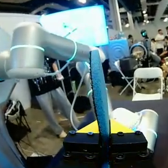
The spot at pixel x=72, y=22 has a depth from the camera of 1.8 m.
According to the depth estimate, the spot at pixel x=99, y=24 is 1.7 m from the camera.
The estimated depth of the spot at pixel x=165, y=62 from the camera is 2.5 m.
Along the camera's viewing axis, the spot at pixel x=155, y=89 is 2.6 m out.
